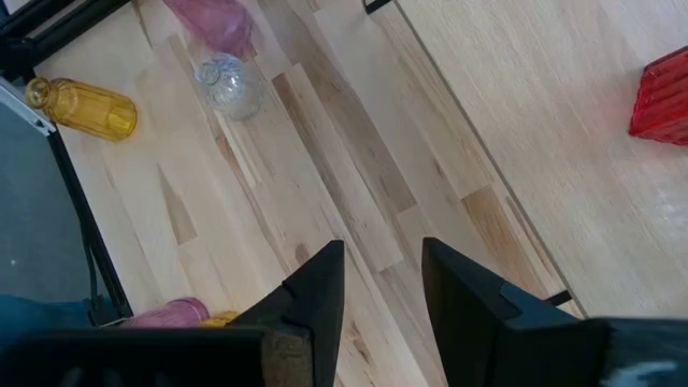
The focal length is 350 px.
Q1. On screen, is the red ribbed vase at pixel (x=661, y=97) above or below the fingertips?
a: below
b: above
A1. b: above

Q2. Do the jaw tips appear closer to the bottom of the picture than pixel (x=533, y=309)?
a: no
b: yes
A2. a: no

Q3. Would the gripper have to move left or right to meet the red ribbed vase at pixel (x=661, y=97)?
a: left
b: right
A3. b: right

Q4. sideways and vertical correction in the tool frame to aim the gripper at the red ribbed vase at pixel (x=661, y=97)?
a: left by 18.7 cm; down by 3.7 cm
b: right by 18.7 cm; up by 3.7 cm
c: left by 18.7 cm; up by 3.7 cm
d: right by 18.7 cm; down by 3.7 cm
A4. b: right by 18.7 cm; up by 3.7 cm

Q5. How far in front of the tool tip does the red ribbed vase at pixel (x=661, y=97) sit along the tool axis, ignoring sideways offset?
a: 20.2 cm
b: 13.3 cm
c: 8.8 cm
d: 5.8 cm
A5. b: 13.3 cm

